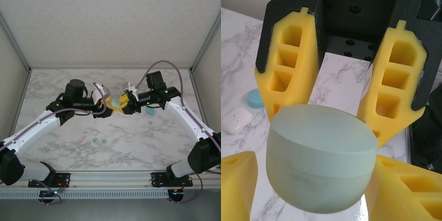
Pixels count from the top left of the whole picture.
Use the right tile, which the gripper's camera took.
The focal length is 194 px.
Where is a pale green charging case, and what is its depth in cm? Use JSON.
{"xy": [321, 163], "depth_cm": 6.2}
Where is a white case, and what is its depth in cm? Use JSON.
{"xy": [236, 121], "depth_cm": 37.8}
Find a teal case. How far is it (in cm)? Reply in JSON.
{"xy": [255, 98], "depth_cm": 41.5}
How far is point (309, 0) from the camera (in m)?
0.095
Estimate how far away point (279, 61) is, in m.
0.100
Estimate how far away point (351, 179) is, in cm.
6.5
